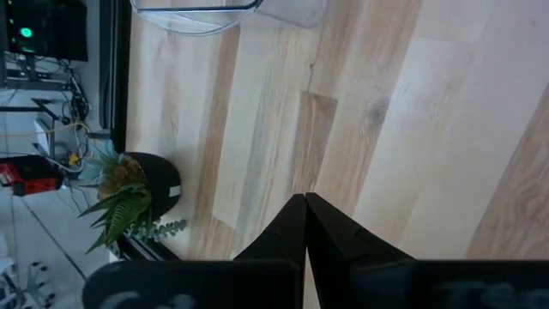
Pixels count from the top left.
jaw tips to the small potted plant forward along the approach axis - 21cm.
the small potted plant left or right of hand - Left.
